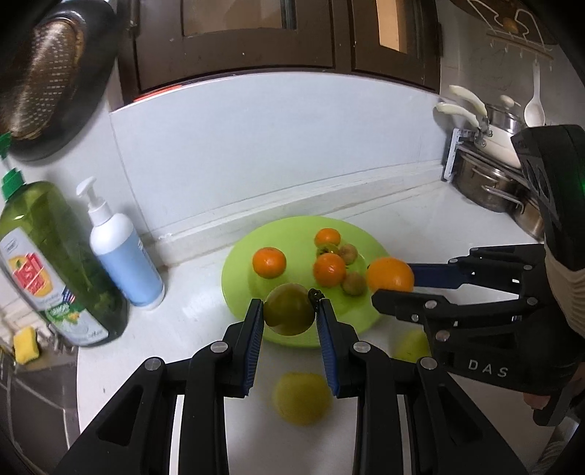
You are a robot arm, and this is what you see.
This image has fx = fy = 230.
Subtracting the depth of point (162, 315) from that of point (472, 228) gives 0.11 metres.
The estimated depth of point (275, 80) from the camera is 0.24 metres.
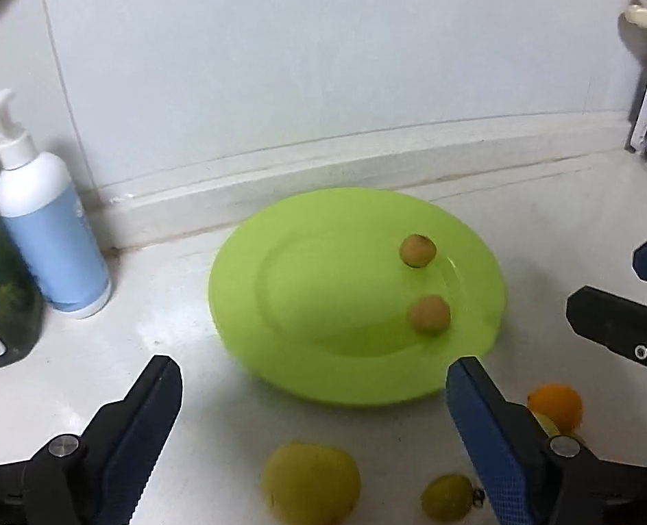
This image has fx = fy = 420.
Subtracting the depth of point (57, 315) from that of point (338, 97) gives 0.05 metres.
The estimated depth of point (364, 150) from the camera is 0.39 metres.
